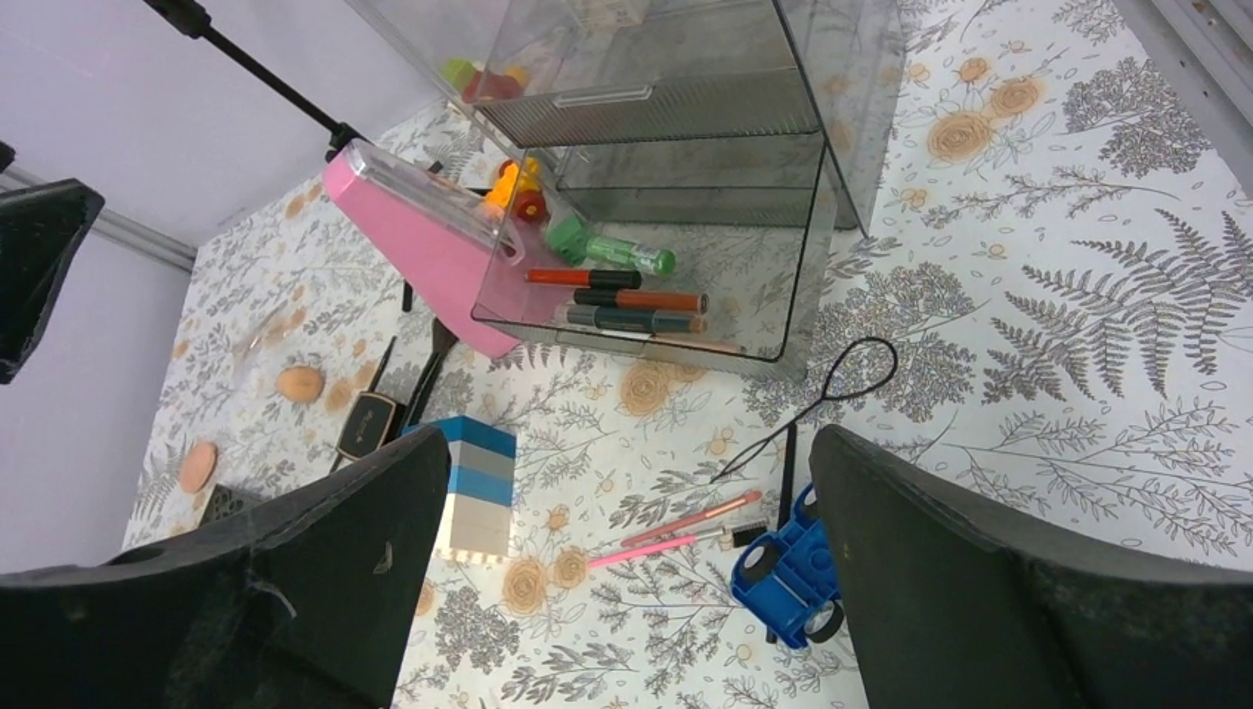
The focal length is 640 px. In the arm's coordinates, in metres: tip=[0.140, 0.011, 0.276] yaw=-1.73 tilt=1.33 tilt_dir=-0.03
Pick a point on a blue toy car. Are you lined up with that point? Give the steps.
Blue toy car: at (785, 584)
Going straight down, the gripper lands at: (864, 561)
Gap right in the image ≈ -0.036 m
Gap up in the image ≈ -0.013 m
Image right, in the arm's axes = (cos(yaw), sin(yaw)) = (cos(-1.73), sin(-1.73)) = (-0.159, -0.987)
Image up, in the arm's axes = (-sin(yaw), cos(yaw)) = (0.987, -0.159)
Move = gap right · image right + gap up · image up = -0.036 · (-0.159, -0.987) + (-0.013) · (0.987, -0.159) = (-0.007, 0.038) m
New position = tip + move = (0.140, 0.011) + (-0.007, 0.038) = (0.133, 0.049) m
Distance to move = √((-0.007)² + 0.038²) = 0.039 m
Lined up (within 0.02 m)? 0.039 ≥ 0.02, so no
